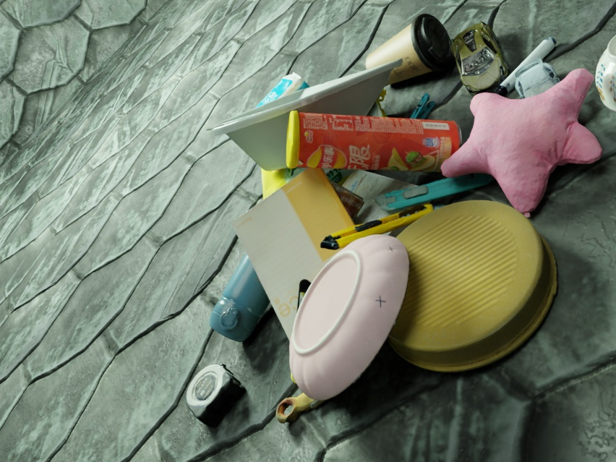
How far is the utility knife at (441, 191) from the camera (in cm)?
82.9
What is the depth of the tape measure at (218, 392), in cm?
83.7
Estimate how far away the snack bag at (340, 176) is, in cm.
102.7
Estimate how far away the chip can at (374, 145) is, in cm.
83.9
